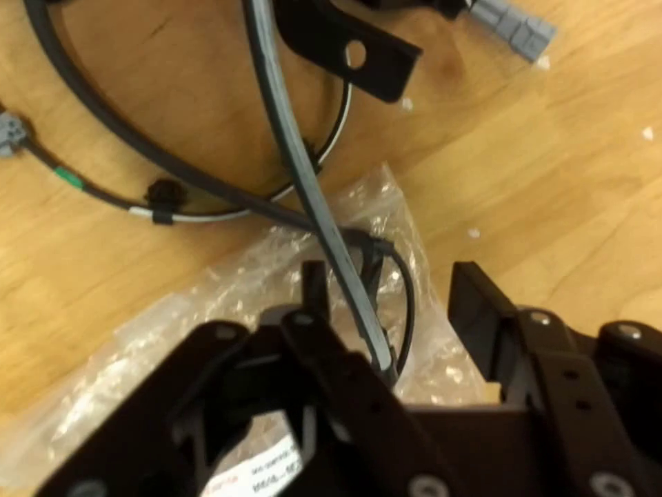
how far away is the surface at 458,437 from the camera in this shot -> 0.089 metres.
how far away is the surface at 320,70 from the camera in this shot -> 0.257 metres.
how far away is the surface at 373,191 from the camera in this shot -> 0.271 metres.
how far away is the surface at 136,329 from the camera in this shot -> 0.266 metres.
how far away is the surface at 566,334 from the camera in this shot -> 0.123 metres.
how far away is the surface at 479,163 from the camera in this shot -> 0.275 metres.
